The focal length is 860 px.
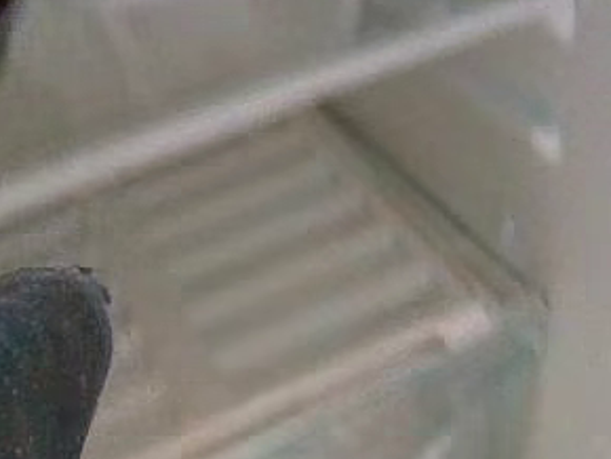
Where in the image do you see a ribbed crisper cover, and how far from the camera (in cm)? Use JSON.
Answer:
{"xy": [272, 310], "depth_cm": 47.4}

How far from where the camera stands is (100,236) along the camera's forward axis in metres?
0.54

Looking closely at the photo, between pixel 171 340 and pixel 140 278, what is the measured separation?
2.17 inches

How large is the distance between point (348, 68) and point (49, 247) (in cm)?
27.8

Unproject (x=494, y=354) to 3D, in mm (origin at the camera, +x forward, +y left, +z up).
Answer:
(471, -105, -70)

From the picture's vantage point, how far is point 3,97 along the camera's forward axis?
332 mm

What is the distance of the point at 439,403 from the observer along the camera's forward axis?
474 mm

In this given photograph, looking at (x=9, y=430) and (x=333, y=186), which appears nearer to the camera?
(x=9, y=430)

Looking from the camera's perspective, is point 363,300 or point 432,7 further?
point 363,300

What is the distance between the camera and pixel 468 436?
519mm

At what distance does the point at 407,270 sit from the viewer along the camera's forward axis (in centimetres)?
48.7

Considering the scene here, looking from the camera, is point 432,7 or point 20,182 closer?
point 20,182

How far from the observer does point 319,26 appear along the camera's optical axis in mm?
320

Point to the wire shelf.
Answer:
(192, 131)

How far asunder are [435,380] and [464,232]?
10.4 cm

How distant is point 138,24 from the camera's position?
0.30 metres

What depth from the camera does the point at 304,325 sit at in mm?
464

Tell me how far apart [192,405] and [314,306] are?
0.291 ft

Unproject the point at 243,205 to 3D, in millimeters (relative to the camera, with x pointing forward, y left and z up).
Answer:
(547, 39, 15)
